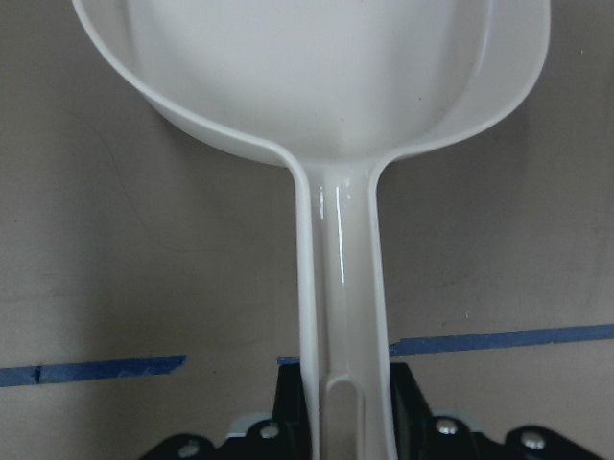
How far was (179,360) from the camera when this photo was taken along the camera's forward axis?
25.3 centimetres

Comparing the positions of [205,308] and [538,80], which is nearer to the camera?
[205,308]

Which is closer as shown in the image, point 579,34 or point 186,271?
point 186,271

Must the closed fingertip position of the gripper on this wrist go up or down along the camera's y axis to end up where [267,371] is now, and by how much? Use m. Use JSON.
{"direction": "down", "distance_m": 0.024}

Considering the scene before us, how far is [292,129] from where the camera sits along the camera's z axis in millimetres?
241

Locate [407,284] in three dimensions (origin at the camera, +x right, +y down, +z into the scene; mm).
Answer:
(60, 32, 272)

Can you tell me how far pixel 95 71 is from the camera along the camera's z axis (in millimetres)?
241

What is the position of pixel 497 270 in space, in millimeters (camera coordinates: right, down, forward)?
(119, 25, 281)

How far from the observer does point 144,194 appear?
24.7cm

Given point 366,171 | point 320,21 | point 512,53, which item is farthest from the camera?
point 320,21

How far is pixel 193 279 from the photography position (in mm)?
252

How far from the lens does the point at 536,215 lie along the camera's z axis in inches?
11.20

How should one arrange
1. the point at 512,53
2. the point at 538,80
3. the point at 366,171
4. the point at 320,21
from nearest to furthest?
the point at 366,171 < the point at 512,53 < the point at 320,21 < the point at 538,80

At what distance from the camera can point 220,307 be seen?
10.05 inches

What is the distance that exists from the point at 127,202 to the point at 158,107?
0.093 m

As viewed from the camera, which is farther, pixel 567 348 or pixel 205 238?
pixel 567 348

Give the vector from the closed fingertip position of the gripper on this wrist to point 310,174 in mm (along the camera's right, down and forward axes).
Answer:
(-12, -79, 6)

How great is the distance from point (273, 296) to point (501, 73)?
0.545 feet

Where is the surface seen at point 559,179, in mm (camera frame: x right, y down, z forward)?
(161, -34, 286)

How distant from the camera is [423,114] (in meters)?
0.238

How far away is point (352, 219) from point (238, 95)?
0.115 m

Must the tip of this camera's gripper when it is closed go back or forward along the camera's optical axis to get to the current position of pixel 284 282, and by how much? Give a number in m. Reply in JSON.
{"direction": "forward", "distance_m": 0.100}

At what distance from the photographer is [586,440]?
29.5 centimetres

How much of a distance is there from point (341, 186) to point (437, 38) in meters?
0.134

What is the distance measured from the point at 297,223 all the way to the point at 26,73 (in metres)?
0.186

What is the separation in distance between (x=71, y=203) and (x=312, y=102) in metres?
0.142

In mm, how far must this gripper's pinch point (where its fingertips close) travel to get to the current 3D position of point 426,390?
137
